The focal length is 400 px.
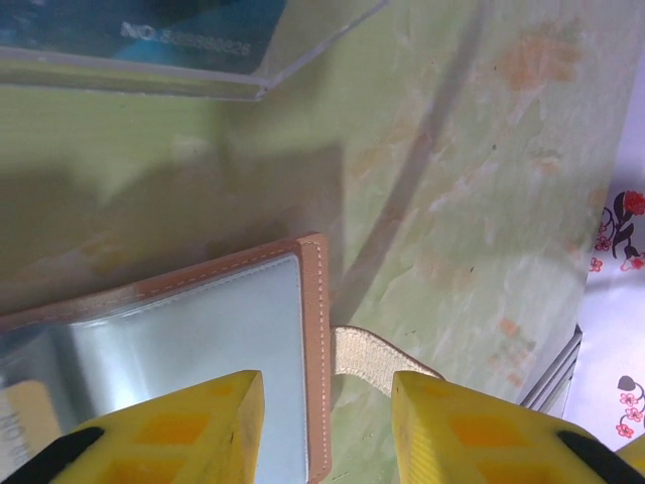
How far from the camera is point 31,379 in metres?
0.076

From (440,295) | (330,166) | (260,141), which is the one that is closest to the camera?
(260,141)

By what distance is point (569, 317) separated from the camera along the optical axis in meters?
0.483

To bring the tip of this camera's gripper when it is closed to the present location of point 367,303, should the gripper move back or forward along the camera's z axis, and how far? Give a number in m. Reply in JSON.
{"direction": "forward", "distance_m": 0.074}

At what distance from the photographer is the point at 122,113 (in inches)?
3.41

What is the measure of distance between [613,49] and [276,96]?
0.374 m

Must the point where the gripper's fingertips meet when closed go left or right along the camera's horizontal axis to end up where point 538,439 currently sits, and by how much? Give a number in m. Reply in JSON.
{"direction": "right", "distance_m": 0.033}

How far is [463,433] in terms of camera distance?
0.066 meters

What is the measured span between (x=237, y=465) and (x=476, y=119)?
0.187m

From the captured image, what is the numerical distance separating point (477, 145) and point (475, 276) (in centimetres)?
8.3

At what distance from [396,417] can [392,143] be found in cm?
10.3

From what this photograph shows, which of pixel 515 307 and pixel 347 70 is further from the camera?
pixel 515 307

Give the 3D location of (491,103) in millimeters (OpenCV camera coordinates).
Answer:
(89, -73, 207)

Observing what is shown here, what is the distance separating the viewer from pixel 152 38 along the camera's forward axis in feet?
0.245

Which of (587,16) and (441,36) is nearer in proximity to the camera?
(441,36)

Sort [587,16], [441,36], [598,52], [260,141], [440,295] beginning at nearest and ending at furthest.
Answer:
[260,141]
[441,36]
[440,295]
[587,16]
[598,52]

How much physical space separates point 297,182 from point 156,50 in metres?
0.058

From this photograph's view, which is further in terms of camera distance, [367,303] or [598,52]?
[598,52]

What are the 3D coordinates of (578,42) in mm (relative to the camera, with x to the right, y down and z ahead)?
(182, -141, 278)

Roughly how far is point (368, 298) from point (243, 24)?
0.118 m

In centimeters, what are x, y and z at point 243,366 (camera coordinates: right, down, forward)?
(-2.2, 3.5, 10.9)

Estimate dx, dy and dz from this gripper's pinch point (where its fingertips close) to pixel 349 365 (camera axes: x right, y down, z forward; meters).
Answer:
(0.009, 0.019, 0.059)

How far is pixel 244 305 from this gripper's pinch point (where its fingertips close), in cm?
2.7

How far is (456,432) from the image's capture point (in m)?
0.065

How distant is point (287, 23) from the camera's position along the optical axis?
0.361ft

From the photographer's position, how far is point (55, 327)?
7.9 centimetres

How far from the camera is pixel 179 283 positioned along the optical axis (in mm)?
97
